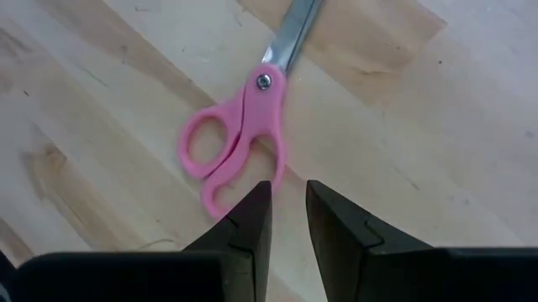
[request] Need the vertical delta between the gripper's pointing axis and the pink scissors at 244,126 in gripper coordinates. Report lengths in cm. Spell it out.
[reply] two centimetres up
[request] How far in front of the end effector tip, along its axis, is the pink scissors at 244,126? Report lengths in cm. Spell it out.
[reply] three centimetres
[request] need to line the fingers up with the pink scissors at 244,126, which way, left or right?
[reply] left
